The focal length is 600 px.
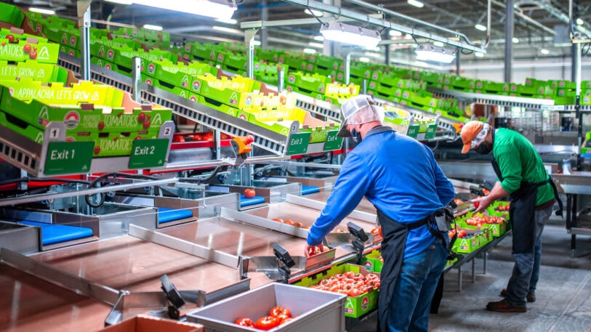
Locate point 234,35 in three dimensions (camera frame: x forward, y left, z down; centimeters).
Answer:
(2462, 252, -541)

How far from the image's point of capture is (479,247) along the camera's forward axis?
17.1 ft

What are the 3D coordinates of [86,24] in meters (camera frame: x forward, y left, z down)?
(3.85, 1.35, -0.92)

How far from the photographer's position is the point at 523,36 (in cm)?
2727

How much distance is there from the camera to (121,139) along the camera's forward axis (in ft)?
9.25

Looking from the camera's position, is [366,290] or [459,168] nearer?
[366,290]

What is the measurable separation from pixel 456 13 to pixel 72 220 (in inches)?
783

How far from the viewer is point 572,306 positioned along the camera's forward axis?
562 cm

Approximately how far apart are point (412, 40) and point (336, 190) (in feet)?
20.0

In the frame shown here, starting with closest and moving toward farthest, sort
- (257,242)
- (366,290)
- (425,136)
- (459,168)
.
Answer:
(366,290), (257,242), (425,136), (459,168)

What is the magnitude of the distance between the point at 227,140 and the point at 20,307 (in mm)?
3860

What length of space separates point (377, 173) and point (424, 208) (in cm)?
30

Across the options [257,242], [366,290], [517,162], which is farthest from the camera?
[517,162]

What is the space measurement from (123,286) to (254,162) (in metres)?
1.45

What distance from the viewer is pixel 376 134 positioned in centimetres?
306

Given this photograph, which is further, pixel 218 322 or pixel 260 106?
pixel 260 106

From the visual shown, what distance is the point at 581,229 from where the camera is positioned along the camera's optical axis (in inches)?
292

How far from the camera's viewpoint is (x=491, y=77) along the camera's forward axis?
123 feet

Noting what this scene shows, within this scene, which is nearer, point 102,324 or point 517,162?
point 102,324

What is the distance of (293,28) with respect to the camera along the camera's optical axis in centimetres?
2389

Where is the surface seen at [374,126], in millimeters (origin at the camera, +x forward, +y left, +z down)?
(3145, -414, -207)

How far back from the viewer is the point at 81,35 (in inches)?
151

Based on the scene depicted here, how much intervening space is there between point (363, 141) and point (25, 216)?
2.22m
